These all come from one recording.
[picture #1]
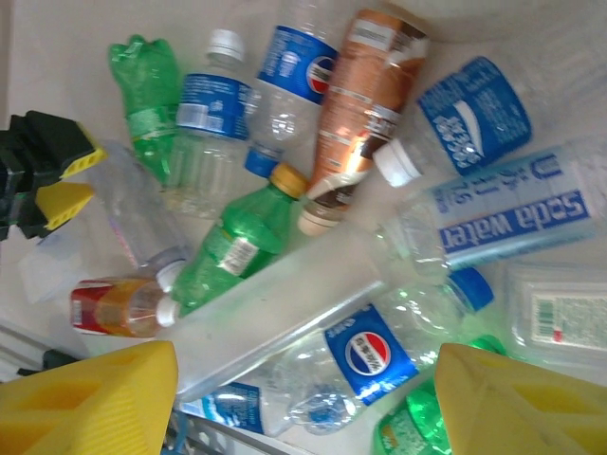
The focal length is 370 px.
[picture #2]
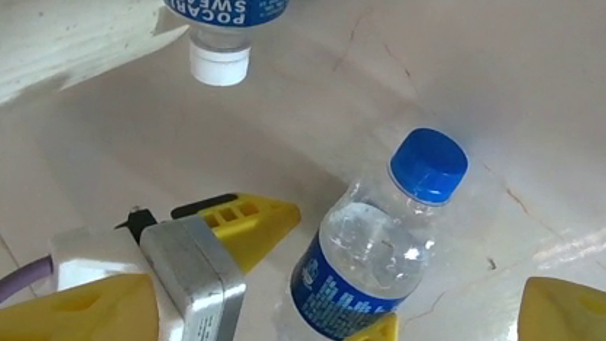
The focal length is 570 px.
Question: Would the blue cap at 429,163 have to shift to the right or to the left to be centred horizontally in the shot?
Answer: left

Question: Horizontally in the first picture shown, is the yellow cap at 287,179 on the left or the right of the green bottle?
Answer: left

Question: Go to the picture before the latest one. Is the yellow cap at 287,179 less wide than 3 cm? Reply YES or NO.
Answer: YES

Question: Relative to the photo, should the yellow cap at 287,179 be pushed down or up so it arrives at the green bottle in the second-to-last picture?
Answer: down

